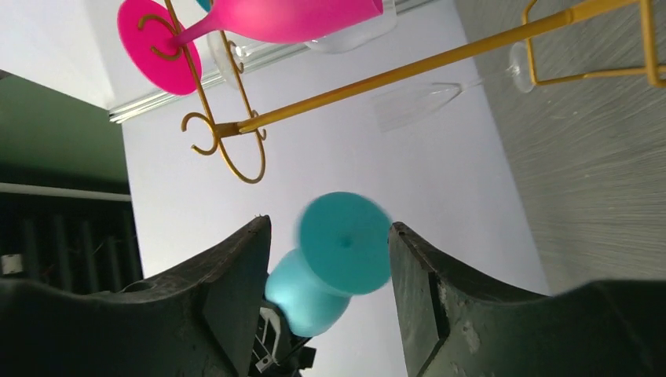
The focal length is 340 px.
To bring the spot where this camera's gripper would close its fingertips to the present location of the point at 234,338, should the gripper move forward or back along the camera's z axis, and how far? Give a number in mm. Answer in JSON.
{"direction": "back", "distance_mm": 52}

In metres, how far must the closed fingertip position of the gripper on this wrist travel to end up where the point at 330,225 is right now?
0.08

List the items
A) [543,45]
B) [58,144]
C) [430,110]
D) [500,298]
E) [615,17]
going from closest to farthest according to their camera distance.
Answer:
[500,298] < [615,17] < [543,45] < [430,110] < [58,144]

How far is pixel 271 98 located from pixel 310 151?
0.18m

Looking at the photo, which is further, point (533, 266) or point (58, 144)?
point (58, 144)

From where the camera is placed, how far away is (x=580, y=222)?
0.43 meters

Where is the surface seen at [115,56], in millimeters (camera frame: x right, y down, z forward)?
(-495, -298, 756)

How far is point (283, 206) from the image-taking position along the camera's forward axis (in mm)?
834

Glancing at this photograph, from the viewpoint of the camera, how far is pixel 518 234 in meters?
0.71

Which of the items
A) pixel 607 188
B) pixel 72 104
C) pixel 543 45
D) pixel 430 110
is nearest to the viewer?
pixel 607 188

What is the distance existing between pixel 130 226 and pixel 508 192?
2.39 m

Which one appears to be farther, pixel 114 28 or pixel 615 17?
pixel 114 28

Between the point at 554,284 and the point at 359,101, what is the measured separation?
544mm

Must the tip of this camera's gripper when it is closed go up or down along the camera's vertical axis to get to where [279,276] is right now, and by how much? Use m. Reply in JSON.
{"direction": "down", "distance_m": 0.065}

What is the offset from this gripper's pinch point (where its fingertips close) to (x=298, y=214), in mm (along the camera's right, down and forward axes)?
(-87, 44, 674)

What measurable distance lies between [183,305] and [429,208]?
0.73 m

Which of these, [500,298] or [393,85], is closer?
[500,298]

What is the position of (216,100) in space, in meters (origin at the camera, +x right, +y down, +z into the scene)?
(-0.315, -0.237, 0.899)

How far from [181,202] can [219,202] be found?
0.12 meters

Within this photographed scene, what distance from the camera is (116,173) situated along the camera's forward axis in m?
1.93

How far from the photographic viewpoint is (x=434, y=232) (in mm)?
751

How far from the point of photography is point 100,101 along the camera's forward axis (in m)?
0.91

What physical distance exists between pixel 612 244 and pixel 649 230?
2.90 inches

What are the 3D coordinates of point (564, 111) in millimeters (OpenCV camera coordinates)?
(266, -90, 391)

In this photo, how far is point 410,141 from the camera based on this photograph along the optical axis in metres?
0.78

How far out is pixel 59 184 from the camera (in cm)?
181.5

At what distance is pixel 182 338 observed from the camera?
0.06 metres
